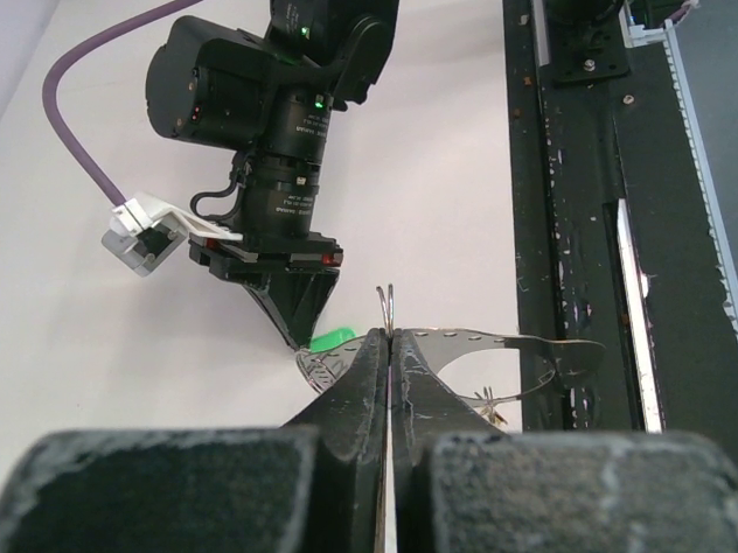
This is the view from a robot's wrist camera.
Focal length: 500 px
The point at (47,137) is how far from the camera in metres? 0.688 m
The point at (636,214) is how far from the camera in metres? 0.405 m
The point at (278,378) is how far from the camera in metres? 0.439 m
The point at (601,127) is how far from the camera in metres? 0.451 m
